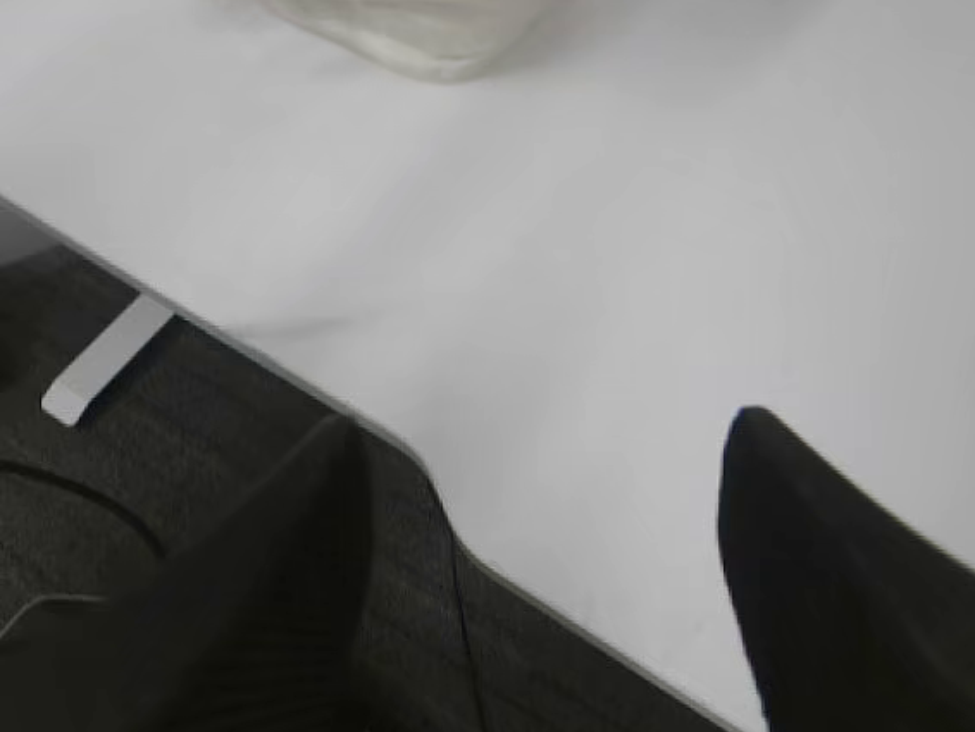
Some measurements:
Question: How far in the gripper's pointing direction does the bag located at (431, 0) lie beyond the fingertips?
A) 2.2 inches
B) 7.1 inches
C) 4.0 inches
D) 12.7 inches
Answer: D

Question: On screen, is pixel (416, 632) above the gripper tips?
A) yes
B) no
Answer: B

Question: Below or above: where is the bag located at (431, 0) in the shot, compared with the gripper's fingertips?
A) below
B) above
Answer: B

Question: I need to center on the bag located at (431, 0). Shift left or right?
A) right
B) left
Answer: B

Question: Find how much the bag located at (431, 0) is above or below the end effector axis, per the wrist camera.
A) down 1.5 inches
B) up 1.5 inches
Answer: B

